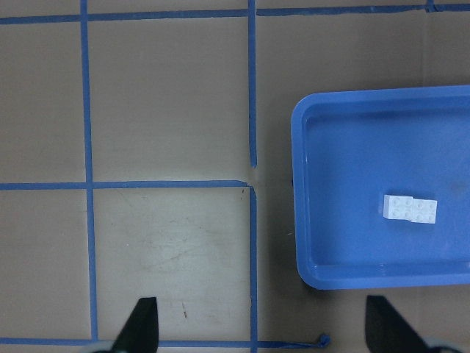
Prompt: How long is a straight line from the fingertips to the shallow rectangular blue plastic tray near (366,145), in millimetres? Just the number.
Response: 378

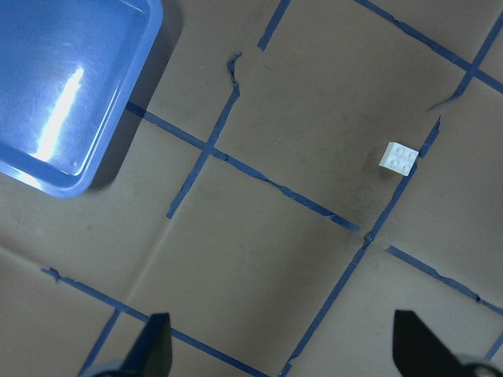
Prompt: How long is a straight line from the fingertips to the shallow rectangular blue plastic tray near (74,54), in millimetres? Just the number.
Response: 413

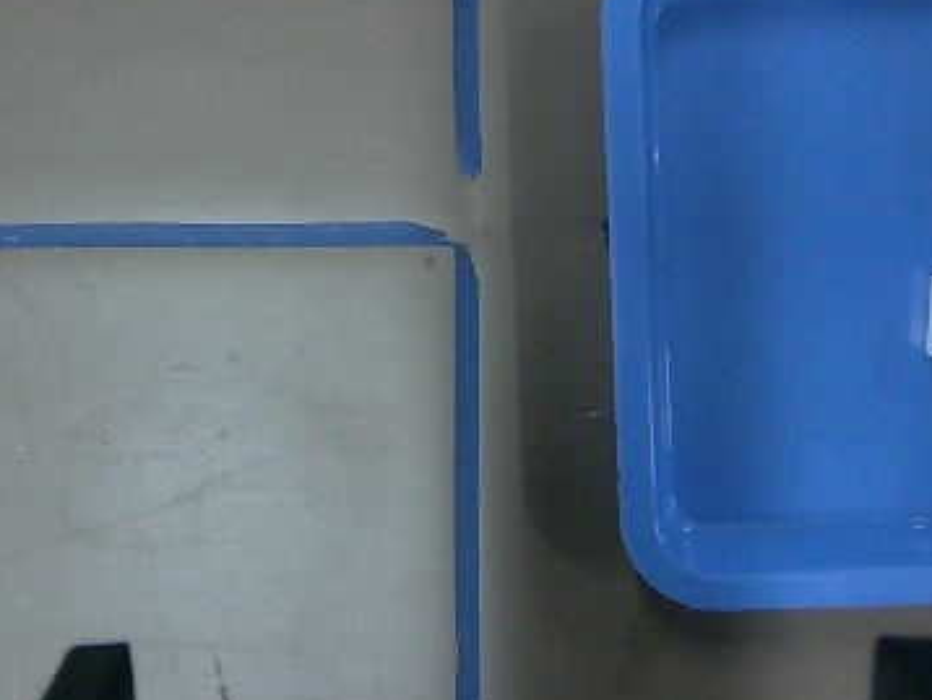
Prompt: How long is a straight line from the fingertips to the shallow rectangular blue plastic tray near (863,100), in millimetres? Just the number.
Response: 378

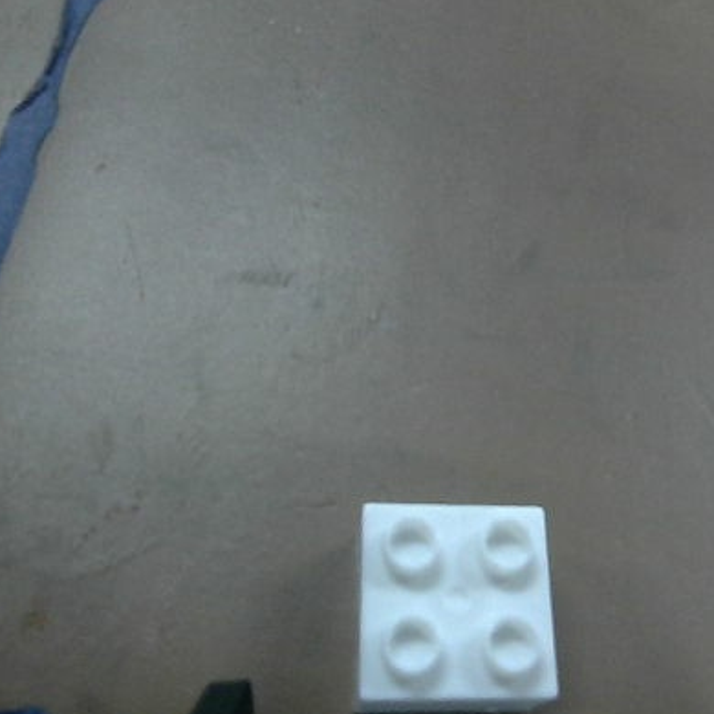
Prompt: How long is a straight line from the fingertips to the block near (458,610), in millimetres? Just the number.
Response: 33

